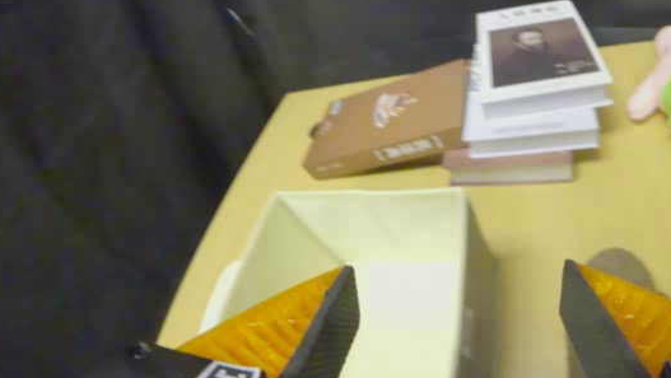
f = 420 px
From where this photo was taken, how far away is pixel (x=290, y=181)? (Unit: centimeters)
73.3 cm.
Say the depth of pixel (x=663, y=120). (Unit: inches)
17.4 in.
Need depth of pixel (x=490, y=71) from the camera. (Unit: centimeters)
50.8 cm.
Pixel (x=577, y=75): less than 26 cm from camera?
No.
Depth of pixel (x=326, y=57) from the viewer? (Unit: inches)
38.6 in.
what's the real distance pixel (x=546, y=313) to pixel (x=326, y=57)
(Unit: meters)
0.835 m.
